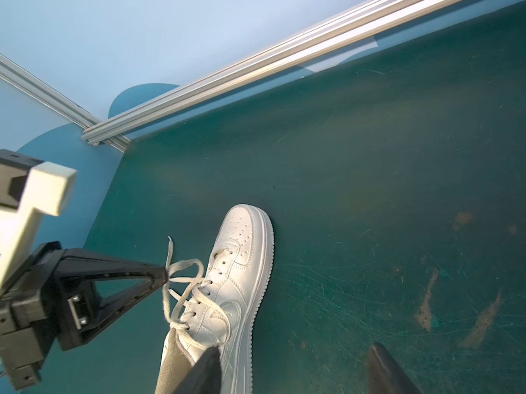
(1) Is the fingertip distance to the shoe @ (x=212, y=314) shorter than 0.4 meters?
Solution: yes
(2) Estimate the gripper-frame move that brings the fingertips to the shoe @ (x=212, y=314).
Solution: 0.081 meters left; 0.141 meters down; 0.148 meters forward
